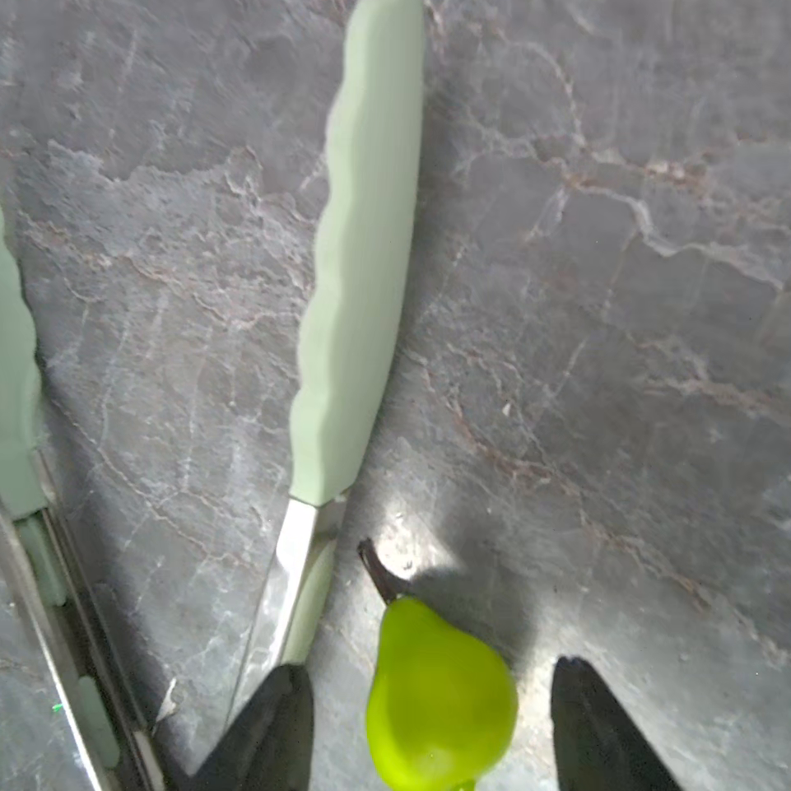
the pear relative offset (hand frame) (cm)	right by 0.2, down by 0.8, forward by 0.5
